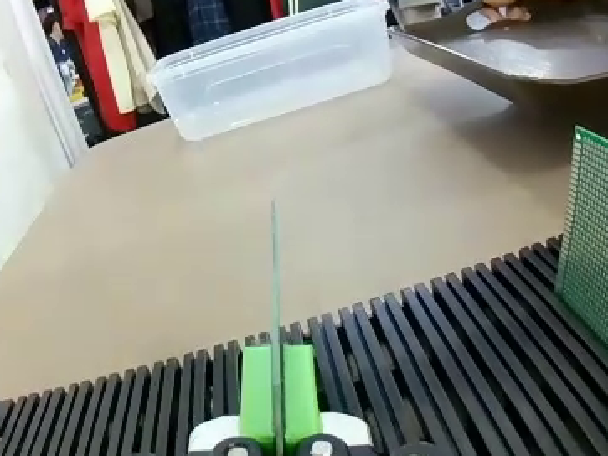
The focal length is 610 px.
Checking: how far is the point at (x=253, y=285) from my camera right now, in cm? 37.4 centimeters
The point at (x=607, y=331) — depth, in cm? 21.1 centimeters
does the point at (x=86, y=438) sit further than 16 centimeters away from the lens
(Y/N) Y
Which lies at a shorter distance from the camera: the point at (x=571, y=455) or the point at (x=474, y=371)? The point at (x=571, y=455)
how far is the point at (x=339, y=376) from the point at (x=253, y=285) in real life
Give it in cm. 14.0 centimeters
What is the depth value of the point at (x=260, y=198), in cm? 51.5 centimeters
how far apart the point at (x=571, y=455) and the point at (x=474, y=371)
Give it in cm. 5.7 centimeters
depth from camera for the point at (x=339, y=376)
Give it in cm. 24.5 centimeters
